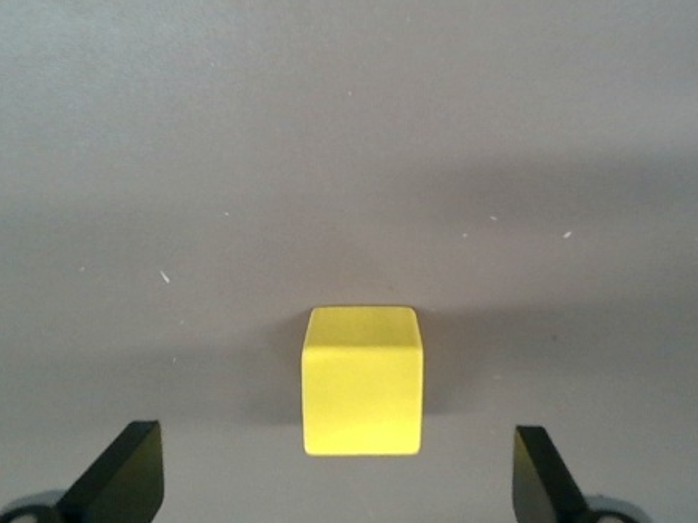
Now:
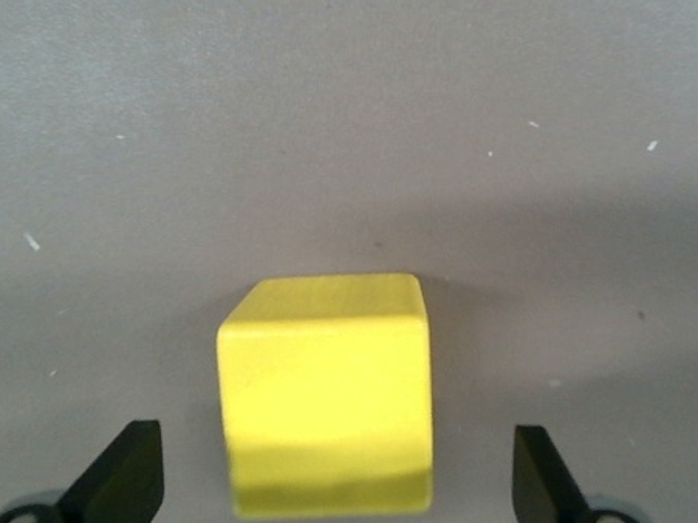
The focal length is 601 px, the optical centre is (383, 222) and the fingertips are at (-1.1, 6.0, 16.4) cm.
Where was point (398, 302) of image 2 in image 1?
[404, 335]
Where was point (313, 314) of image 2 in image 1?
[356, 342]
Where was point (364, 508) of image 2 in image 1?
[381, 452]
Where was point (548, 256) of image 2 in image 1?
[499, 299]
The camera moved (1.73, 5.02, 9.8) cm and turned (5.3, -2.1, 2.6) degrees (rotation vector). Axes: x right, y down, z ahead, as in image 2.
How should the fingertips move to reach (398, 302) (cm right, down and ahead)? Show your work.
In image 1: (404, 335)
Lens distortion: small
Corrected for the turn = (404, 335) rotated by (-5.3, 2.1, -2.6) degrees = (433, 392)
Shift in y = 392 - 302 = 90 px
Pixels from centre = 392 - 222 = 170 px
Depth = (focal length · move down - pixels from centre · move ahead) / shift = (601 · 5.02 - 170 · 9.8) / 90 = (3017.02 - 1666) / 90 = 1351.02 / 90 = 15.0 cm
Right of the camera = (x - centre x) · depth / focal length = (398 - 383) · 15.0 / 601 = 0.4 cm
Down from the camera = (y - centre y) · depth / focal length = (302 - 222) · 15.0 / 601 = 2.0 cm
Offset = (right, down, depth) - fingertips = (0.4, 2.0, 15.0) - (-1.1, 6.0, 16.4) = (1.5, -4.0, -1.4) cm
Between the fingers? no
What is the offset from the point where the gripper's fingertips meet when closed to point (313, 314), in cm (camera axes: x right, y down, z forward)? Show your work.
In image 1: (356, 342)
Lens distortion: small
Corrected for the turn = (356, 342) rotated by (-5.3, 2.1, -2.6) degrees = (385, 402)
Shift in y = 402 - 314 = 88 px
Pixels from centre = 402 - 222 = 180 px
Depth = (focal length · move down - pixels from centre · move ahead) / shift = (601 · 5.02 - 180 · 9.8) / 88 = (3017.02 - 1764) / 88 = 1253.02 / 88 = 14.2 cm
Right of the camera = (x - centre x) · depth / focal length = (313 - 383) · 14.2 / 601 = -1.7 cm
Down from the camera = (y - centre y) · depth / focal length = (314 - 222) · 14.2 / 601 = 2.2 cm
Offset = (right, down, depth) - fingertips = (-1.7, 2.2, 14.2) - (-1.1, 6.0, 16.4) = (-0.6, -3.8, -2.2) cm
Between the fingers? no
